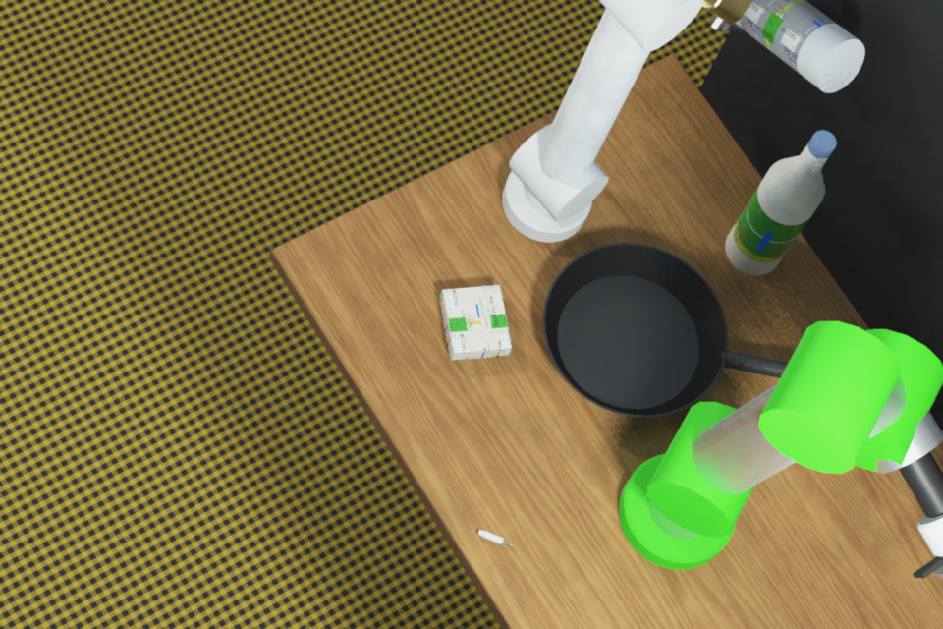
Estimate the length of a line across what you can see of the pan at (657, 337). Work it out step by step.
Physical size ≈ 21.8 cm
Edges: (592, 402), (709, 286)
Size in the image = sqrt((709 - 592)^2 + (402 - 286)^2) = 165 px
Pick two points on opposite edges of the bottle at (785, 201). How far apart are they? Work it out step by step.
Physical size ≈ 7.4 cm
Edges: (760, 184), (810, 218)
Size in the image = sqrt((810 - 760)^2 + (218 - 184)^2) = 60 px
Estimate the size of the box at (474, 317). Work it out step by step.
Physical size ≈ 9.3 cm
Edges: (469, 287), (481, 357)
Size in the image = sqrt((481 - 469)^2 + (357 - 287)^2) = 71 px
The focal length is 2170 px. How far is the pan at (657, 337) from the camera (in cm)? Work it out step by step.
Depth = focal length * physical size / size in the image = 2170 * 21.8 / 165 = 286.7 cm
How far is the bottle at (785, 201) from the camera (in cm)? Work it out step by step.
Depth = focal length * physical size / size in the image = 2170 * 7.4 / 60 = 267.6 cm
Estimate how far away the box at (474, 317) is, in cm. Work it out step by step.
Depth = focal length * physical size / size in the image = 2170 * 9.3 / 71 = 284.2 cm
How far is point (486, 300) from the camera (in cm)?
273.3
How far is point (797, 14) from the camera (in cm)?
268.7
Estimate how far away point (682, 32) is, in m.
3.993
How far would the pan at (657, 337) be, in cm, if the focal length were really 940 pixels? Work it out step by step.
Depth = focal length * physical size / size in the image = 940 * 21.8 / 165 = 124.2 cm
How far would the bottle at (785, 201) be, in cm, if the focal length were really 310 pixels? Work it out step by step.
Depth = focal length * physical size / size in the image = 310 * 7.4 / 60 = 38.2 cm
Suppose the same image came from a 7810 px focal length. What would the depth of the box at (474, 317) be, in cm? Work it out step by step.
Depth = focal length * physical size / size in the image = 7810 * 9.3 / 71 = 1023.0 cm
